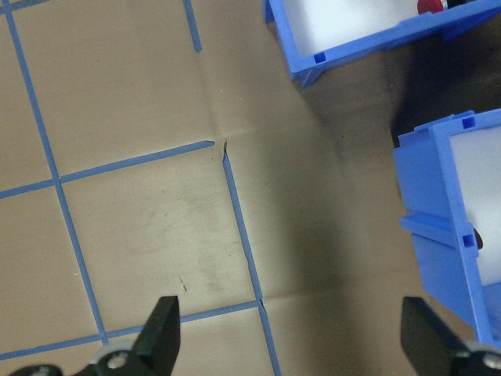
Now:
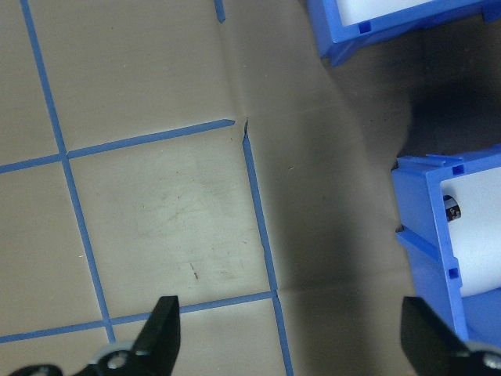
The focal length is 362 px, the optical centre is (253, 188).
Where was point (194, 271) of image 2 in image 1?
[183, 284]
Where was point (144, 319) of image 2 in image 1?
[138, 331]
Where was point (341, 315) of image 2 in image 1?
[324, 320]
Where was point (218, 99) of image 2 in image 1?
[199, 122]
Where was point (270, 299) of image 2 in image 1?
[256, 308]
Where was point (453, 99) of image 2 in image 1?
[418, 113]
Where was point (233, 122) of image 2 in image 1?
[213, 143]
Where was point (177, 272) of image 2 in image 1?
[167, 285]
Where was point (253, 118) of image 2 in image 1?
[231, 138]
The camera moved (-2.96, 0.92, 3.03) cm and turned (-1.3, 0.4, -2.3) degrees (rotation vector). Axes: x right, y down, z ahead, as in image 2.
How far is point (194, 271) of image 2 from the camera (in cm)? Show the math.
In image 1: (183, 284)
Lens distortion: small
With the camera's turn undone = (183, 284) rotated by (1.3, -0.4, 2.3) degrees = (177, 272)
Parallax in x = 177 − 194 = -17 px
Pixels from centre = 177 − 253 = -76 px
Depth = (focal length × move right − pixels from centre × move ahead) ÷ parallax = (362 × (-2.96) − (-76) × 3.03) ÷ (-17) = (-1071.52 − (-230.28)) ÷ (-17) = -841.24 ÷ (-17) = 49.5 cm
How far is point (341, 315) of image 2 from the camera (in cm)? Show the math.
In image 1: (324, 320)
Lens distortion: small
With the camera's turn undone = (324, 320) rotated by (1.3, -0.4, 2.3) degrees = (316, 313)
Parallax in x = 316 − 341 = -25 px
Pixels from centre = 316 − 253 = 63 px
Depth = (focal length × move right − pixels from centre × move ahead) ÷ parallax = (362 × (-2.96) − 63 × 3.03) ÷ (-25) = (-1071.52 − 190.89) ÷ (-25) = -1262.41 ÷ (-25) = 50.5 cm
